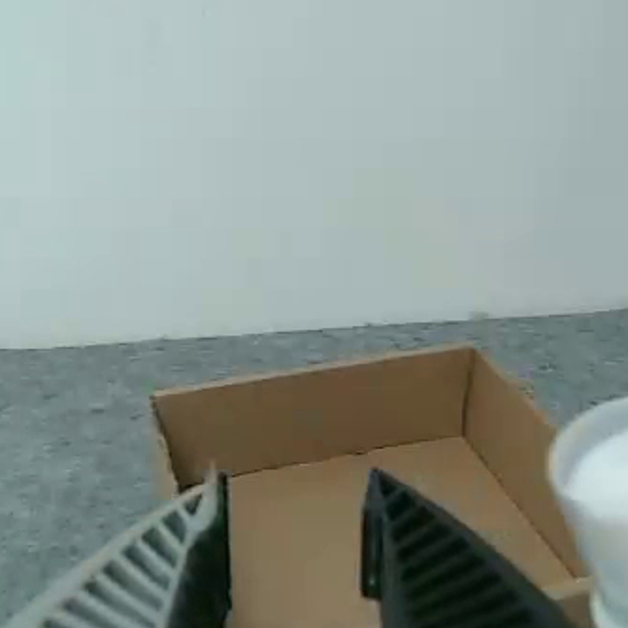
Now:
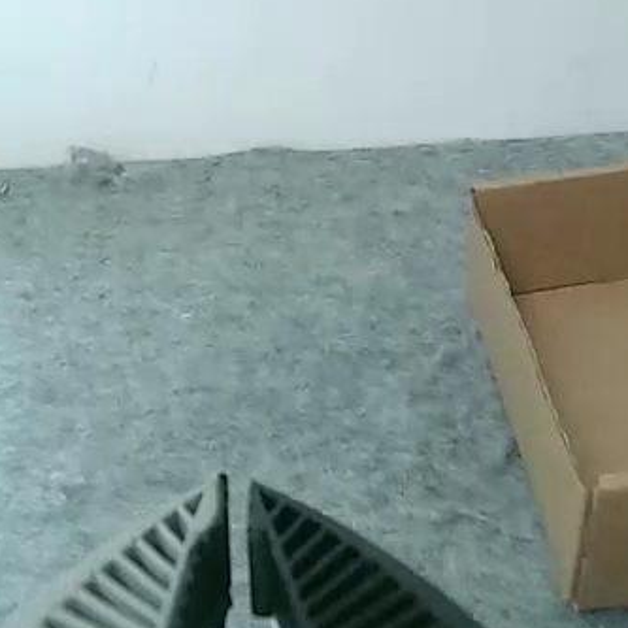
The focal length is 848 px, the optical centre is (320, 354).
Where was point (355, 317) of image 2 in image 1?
[47, 516]
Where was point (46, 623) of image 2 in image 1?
on the gripper
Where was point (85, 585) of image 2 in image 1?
on the gripper
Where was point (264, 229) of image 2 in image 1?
out of view
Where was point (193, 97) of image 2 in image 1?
out of view
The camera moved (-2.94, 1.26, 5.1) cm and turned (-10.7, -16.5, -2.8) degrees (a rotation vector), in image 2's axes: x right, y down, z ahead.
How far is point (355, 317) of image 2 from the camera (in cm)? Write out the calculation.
Match in image 1: (47, 516)
Lens distortion: small
Without the rotation = (47, 516) rotated by (10.7, 16.5, 2.8) degrees = (300, 344)
Parallax in x = 300 − 355 = -55 px
Pixels from centre = 300 − 320 = -20 px
Depth = (focal length × move right − pixels from centre × move ahead) / parallax = (848 × (-2.94) − (-20) × 5.1) / (-55) = (-2493.12 − (-102)) / (-55) = -2391.12 / (-55) = 43.5 cm
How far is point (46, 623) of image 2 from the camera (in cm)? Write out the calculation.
Match in image 1: it moves with the camera, so can't triangulate
Estimated depth ≈ 9.6 cm
